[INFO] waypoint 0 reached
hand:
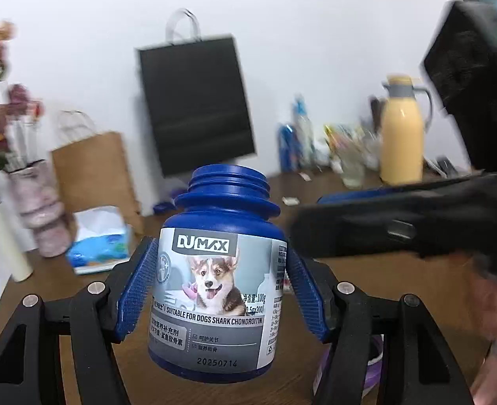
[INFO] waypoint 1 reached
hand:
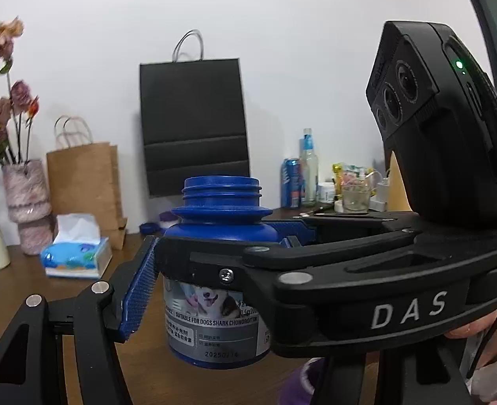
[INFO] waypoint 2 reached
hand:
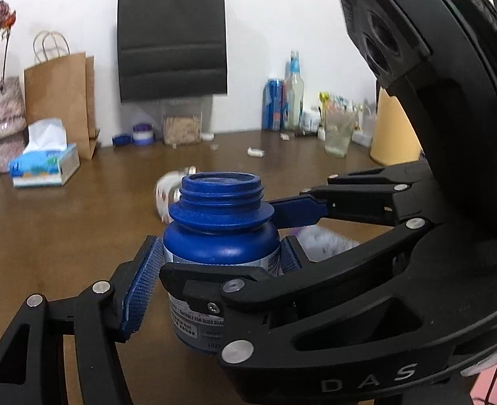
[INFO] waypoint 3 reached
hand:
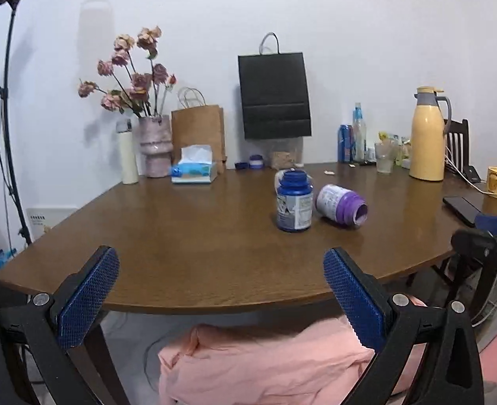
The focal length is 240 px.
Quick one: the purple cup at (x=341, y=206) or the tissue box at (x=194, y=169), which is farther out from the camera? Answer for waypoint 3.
tissue box
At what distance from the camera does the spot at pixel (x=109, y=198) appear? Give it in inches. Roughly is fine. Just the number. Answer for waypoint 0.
21
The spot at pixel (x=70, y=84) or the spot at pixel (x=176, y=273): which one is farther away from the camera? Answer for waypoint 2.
spot at pixel (x=70, y=84)
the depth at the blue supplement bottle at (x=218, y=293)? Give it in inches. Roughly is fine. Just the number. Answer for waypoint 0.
3
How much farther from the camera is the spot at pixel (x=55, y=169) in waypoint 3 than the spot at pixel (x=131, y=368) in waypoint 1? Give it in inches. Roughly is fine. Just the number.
28
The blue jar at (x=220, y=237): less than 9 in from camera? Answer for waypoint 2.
yes
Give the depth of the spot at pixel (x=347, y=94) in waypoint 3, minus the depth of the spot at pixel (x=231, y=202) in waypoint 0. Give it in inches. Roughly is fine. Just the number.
33
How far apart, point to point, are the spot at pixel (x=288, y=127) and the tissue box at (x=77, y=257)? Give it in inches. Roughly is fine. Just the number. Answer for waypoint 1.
28
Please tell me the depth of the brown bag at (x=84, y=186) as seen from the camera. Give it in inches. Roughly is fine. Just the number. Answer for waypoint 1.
19
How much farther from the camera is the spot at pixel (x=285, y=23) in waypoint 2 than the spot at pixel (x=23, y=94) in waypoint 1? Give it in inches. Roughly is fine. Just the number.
13
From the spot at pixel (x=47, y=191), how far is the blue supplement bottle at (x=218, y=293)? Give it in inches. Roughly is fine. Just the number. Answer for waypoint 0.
23
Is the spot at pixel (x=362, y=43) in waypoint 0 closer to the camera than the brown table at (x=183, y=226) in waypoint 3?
no
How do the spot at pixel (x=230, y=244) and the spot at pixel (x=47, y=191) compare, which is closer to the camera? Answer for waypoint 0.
spot at pixel (x=230, y=244)
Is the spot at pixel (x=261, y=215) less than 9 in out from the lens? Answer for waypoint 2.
yes
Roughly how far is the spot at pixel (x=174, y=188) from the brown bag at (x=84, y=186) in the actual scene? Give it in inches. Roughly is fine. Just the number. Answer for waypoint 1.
9
